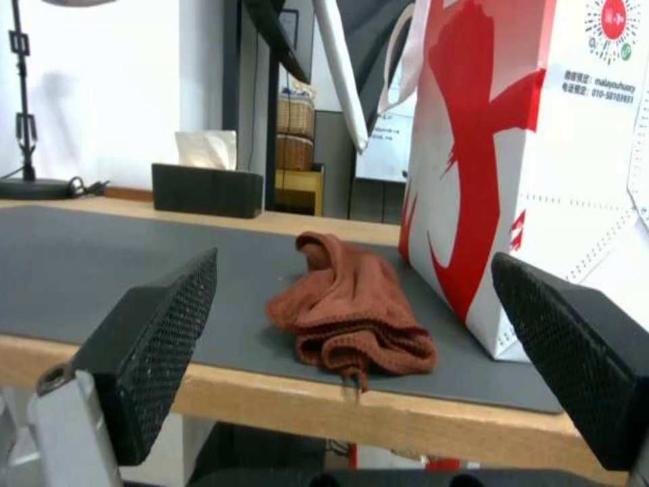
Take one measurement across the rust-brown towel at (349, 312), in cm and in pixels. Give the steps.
Physical size ≈ 13.5 cm
Edge pixels: (292, 284), (436, 355)
Size in the image = √((436 - 292)² + (355 - 284)²) = 161 px
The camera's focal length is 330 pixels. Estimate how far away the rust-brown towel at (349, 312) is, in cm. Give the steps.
Depth = focal length × physical size / size in the image = 330 × 13.5 / 161 = 27.7 cm
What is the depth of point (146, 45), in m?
0.889
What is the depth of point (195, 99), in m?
1.013
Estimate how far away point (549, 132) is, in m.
0.271
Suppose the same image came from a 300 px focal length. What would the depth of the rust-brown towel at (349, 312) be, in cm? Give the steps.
Depth = focal length × physical size / size in the image = 300 × 13.5 / 161 = 25.2 cm
